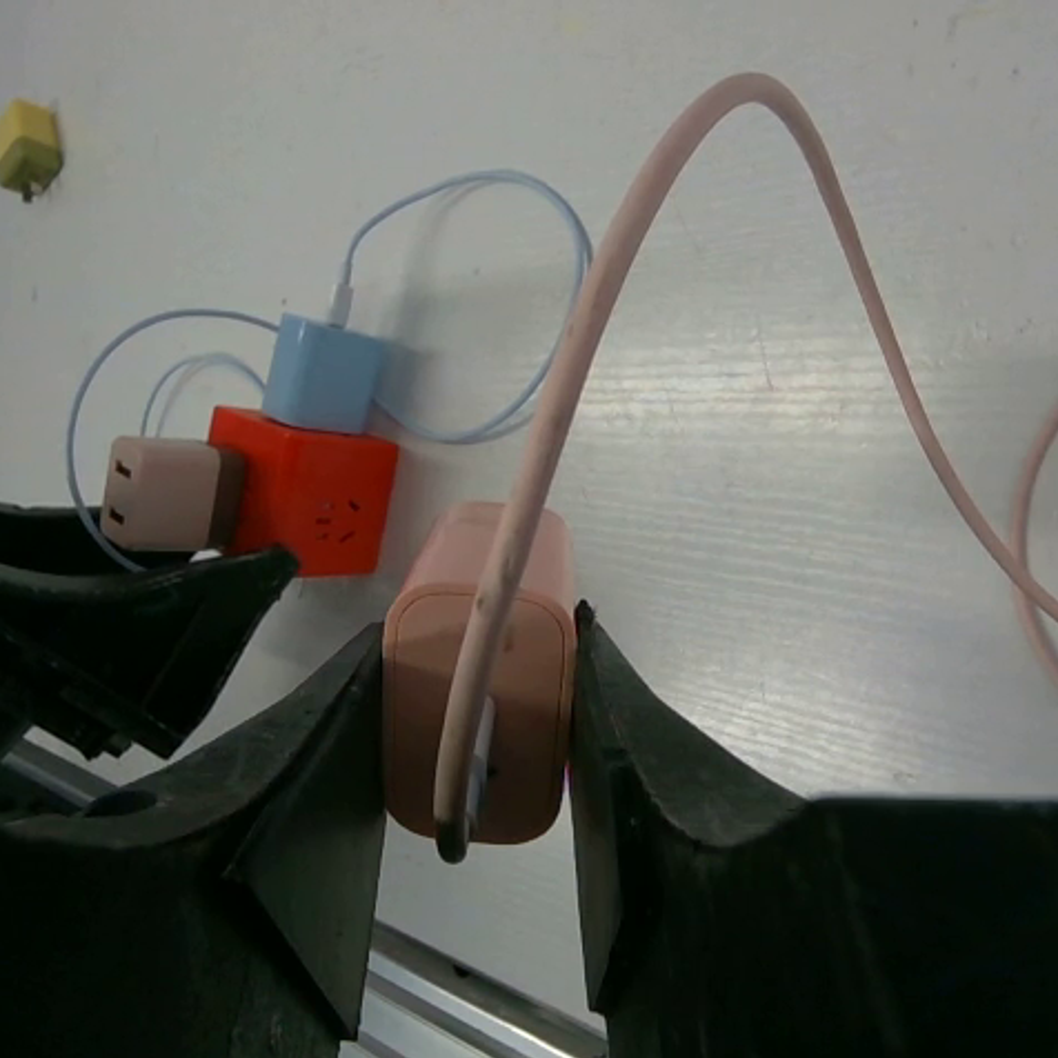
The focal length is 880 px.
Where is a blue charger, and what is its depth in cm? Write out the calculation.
Position in the image: (323, 378)
Endpoints: (273, 365), (373, 392)
Size in pixels = √((373 - 273)² + (392 - 365)²) = 104 px
Physical size ≈ 4.3 cm
Distance = focal length · physical size / size in pixels = 880 · 4.3 / 104 = 36.4 cm
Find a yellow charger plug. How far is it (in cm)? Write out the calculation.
Position in the image: (27, 132)
Endpoints: (27, 103), (27, 201)
Size in pixels = 201 - 103 = 98 px
Physical size ≈ 6.2 cm
Distance = focal length · physical size / size in pixels = 880 · 6.2 / 98 = 55.7 cm
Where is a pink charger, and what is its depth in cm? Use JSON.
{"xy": [516, 790], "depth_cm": 12.7}
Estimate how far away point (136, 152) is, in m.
0.510
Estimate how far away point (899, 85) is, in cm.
25.2
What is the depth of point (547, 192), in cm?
32.9
